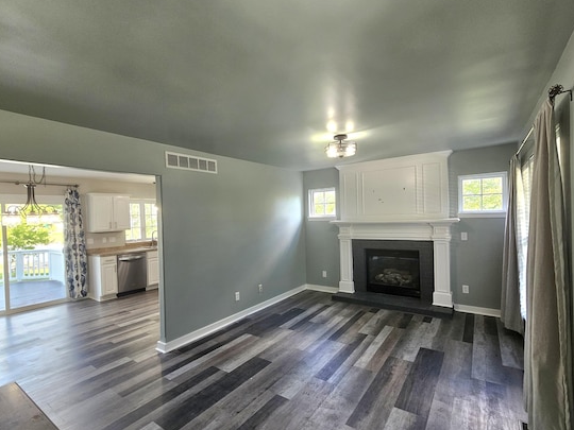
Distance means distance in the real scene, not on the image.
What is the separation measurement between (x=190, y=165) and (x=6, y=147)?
1.79m

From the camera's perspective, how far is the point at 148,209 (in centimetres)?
710

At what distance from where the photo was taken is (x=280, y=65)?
173cm

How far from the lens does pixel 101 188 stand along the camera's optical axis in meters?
6.15

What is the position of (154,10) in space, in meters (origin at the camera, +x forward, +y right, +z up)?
(1.25, -0.58, 0.89)

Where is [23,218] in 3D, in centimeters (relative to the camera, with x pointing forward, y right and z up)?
(509, -483, -6)

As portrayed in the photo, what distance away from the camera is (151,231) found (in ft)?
23.3

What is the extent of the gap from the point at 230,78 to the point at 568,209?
2.15 m

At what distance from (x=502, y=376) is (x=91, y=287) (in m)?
6.80

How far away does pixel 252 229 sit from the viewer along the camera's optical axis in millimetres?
4660

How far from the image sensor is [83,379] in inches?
108

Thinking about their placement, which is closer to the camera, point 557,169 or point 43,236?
point 557,169

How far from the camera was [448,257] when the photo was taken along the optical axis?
14.8 ft

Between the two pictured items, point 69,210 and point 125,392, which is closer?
point 125,392

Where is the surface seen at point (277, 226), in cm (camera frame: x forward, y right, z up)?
(522, -18, -22)

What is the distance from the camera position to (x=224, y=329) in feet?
13.0

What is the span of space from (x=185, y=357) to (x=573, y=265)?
3430 mm

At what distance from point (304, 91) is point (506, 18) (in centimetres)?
116

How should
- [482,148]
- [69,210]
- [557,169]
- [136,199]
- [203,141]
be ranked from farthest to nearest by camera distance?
[136,199] → [69,210] → [482,148] → [203,141] → [557,169]

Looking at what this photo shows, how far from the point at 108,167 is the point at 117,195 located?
381 centimetres

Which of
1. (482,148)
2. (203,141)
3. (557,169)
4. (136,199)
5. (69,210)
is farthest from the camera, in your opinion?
(136,199)

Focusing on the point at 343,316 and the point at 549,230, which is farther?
the point at 343,316

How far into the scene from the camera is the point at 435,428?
2057 mm
